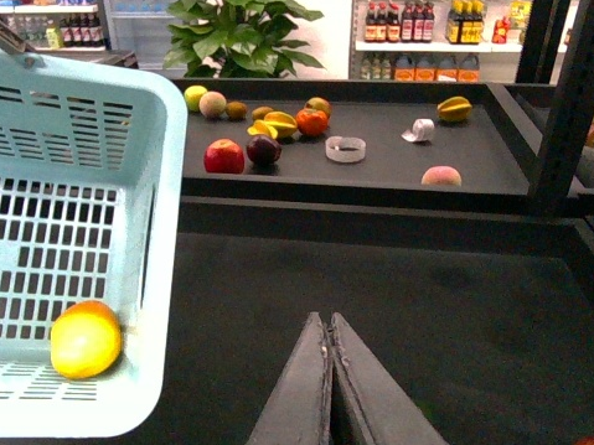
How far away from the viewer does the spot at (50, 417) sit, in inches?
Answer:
12.6in.
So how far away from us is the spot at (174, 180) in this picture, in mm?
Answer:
395mm.
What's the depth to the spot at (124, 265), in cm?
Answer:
53.5cm.
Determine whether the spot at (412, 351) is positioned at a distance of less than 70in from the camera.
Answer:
Yep.
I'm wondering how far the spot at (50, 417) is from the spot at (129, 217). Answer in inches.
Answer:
10.5in.
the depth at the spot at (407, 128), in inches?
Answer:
53.2in.
